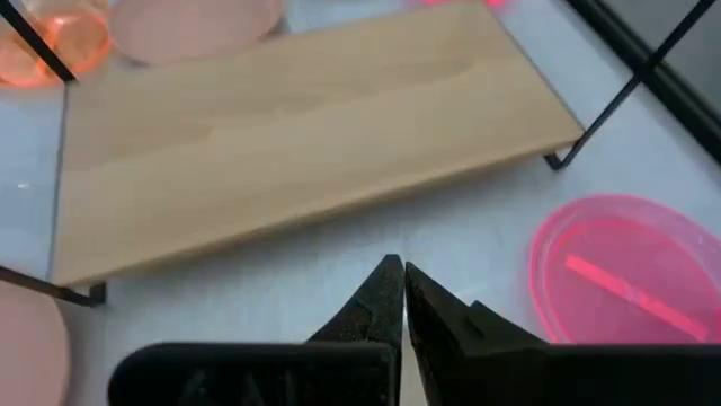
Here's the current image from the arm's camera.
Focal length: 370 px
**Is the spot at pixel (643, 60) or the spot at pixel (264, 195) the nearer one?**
The spot at pixel (264, 195)

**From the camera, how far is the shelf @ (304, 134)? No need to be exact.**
286 mm

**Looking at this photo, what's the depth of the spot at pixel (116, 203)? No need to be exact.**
260 mm

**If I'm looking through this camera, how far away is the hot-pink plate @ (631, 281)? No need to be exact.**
271 mm

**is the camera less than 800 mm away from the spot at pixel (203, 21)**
Yes

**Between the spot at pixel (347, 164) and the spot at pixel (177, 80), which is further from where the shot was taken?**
The spot at pixel (177, 80)

